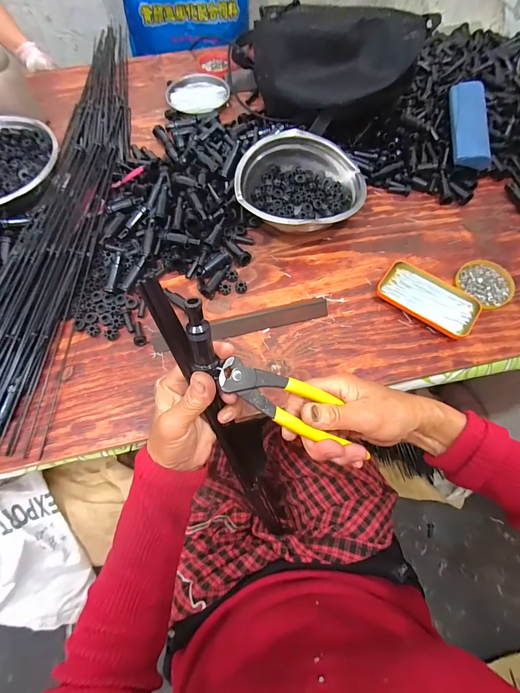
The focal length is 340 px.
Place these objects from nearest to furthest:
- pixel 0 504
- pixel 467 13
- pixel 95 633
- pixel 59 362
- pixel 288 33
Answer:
pixel 95 633 < pixel 59 362 < pixel 288 33 < pixel 0 504 < pixel 467 13

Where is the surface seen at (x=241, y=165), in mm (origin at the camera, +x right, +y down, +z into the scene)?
(-30, -292, 543)

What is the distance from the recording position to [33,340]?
0.485 m

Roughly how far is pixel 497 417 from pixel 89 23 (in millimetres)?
2289

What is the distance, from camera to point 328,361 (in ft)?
1.618

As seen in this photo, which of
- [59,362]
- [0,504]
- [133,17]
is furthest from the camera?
[133,17]

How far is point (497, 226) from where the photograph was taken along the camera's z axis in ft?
1.954

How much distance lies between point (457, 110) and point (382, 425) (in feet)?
2.111

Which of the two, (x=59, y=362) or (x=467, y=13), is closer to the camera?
(x=59, y=362)

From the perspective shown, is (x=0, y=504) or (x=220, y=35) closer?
(x=0, y=504)

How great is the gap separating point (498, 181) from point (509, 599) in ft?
3.899

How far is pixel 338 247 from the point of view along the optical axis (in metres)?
0.580

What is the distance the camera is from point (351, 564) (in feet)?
1.540

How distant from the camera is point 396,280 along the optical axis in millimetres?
541

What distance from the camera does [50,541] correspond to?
815mm

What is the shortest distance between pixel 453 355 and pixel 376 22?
0.529 meters

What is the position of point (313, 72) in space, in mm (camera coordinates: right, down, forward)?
(91, -466, 572)

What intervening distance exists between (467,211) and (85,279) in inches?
26.22

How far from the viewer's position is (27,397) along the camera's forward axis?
464 millimetres

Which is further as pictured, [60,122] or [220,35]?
[220,35]

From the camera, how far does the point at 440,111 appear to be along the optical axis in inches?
24.97

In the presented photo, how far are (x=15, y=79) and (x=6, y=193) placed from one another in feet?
0.955

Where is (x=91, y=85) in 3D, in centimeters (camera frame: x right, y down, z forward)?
(-38.9, -60.1, 77.4)
